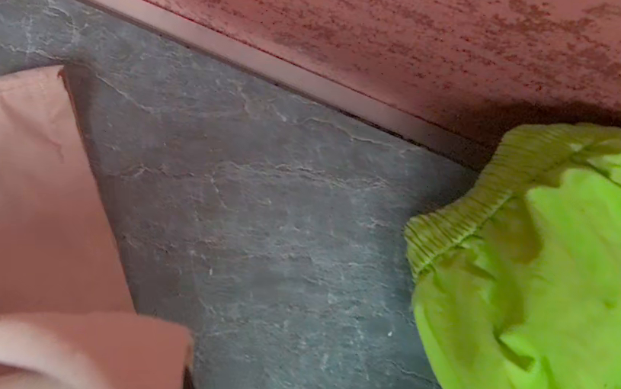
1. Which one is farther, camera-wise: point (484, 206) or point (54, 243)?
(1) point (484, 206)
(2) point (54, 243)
(1) point (484, 206)
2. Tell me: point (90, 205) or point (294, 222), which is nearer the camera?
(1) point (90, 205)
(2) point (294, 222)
(1) point (90, 205)
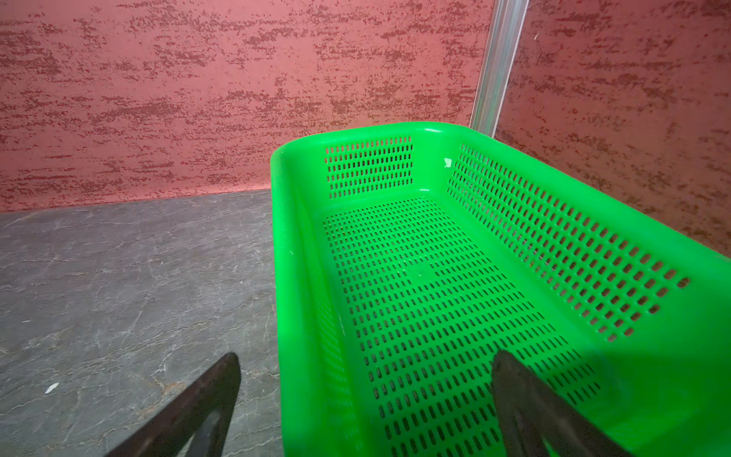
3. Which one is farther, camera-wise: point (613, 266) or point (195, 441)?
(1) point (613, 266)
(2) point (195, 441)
(1) point (613, 266)
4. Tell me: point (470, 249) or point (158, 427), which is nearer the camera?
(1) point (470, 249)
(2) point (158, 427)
(2) point (158, 427)
